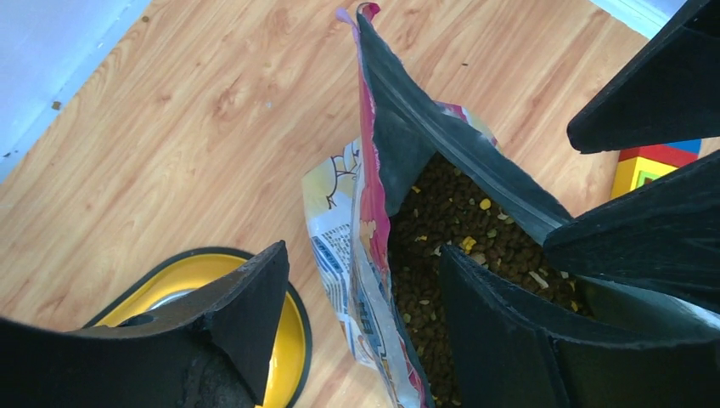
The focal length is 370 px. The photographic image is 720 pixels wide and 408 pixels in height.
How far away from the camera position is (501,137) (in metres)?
0.42

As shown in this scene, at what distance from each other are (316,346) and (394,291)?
0.16m

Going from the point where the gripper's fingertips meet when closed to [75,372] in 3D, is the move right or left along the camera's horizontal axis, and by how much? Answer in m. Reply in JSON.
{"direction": "left", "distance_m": 0.033}

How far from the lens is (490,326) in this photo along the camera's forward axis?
91mm

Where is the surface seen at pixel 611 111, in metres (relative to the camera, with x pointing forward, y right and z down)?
(0.113, 0.076, -0.030)

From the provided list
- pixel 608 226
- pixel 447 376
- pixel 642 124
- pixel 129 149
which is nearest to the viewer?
pixel 608 226

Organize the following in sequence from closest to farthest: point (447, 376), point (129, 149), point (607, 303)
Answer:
point (607, 303)
point (447, 376)
point (129, 149)

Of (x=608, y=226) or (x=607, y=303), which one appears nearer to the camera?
(x=608, y=226)

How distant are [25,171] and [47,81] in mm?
106

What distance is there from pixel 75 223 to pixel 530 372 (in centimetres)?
49.6

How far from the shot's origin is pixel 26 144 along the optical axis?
0.42 meters

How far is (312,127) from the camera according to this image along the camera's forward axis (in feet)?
1.39

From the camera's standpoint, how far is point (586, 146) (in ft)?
0.42

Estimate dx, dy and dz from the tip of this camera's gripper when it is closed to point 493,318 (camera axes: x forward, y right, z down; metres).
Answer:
(-0.061, 0.032, 0.009)

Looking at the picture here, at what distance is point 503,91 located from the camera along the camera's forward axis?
0.43m

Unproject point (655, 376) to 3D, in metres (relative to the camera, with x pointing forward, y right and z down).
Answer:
(0.045, 0.035, 0.021)

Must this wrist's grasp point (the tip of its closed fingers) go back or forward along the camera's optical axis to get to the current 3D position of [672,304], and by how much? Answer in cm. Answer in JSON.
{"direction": "forward", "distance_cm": 2.4}

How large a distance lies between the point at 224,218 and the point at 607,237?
1.290ft

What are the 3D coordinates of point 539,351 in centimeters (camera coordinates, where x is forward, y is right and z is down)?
(6.6, 3.1, 2.6)

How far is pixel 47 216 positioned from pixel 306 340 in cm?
32.5

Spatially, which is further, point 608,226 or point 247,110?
point 247,110

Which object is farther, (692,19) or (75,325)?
(75,325)

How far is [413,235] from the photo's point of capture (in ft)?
0.94

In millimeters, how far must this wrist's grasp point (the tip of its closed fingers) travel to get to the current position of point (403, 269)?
146

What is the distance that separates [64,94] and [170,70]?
126mm

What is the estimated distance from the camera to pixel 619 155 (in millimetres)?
423

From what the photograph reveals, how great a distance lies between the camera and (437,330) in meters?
0.29
